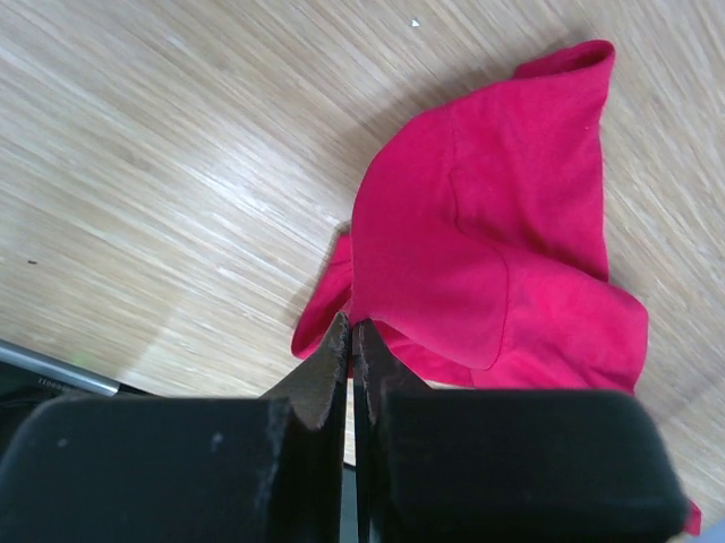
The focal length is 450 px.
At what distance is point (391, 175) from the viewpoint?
0.839 ft

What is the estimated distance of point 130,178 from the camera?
0.240 metres

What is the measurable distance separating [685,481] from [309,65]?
66.7 centimetres

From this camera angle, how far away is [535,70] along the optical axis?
244 millimetres

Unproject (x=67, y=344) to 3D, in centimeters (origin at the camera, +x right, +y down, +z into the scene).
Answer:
(-19.4, 4.6, 28.8)

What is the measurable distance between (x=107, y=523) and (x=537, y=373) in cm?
36.2

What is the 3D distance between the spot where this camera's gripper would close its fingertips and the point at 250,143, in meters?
0.141

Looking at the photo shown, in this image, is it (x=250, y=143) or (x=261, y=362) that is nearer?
(x=250, y=143)

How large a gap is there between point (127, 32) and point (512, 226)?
0.240 m

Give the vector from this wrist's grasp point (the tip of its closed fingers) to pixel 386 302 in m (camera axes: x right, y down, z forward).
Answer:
(0.017, -0.001, 0.122)

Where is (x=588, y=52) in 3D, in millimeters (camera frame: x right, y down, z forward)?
(122, -121, 239)

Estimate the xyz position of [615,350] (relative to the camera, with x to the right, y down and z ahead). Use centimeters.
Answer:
(20.9, 6.3, 36.6)

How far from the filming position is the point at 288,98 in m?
0.234

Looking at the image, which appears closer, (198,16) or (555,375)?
(198,16)

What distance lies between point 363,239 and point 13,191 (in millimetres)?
189

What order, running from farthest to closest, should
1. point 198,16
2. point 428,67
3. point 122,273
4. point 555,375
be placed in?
1. point 555,375
2. point 122,273
3. point 428,67
4. point 198,16

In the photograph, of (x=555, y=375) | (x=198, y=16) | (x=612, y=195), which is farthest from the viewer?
(x=555, y=375)

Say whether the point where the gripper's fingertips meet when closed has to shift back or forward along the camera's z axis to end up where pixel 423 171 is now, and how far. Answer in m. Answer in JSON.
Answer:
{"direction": "forward", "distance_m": 0.109}

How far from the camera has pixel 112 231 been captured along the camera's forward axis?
254 millimetres

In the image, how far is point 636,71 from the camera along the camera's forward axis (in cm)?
26.1

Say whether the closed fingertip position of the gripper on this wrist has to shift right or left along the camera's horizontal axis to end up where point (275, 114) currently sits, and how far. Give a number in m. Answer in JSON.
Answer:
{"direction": "left", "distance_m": 0.044}

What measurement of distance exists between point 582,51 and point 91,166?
27.1cm

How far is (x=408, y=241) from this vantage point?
27.1cm

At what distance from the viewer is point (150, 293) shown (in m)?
0.280

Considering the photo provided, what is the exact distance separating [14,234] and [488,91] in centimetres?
27.2

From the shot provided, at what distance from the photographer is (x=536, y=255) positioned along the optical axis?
298 mm
